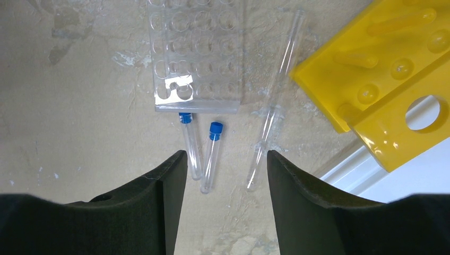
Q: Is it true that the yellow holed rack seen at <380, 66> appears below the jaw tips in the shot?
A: no
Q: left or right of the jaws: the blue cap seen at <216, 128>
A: left
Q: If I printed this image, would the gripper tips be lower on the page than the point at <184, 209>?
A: no
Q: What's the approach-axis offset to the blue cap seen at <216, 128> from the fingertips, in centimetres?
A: 7
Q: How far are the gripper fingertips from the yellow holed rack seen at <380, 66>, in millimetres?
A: 153
